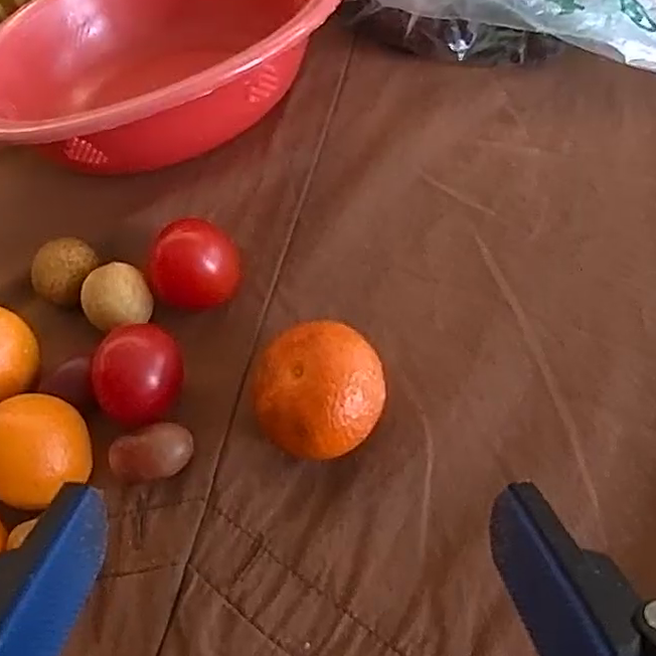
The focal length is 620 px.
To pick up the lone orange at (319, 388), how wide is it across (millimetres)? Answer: 36 mm wide.
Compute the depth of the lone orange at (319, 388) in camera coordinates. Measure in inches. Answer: It's about 6.2 in away.
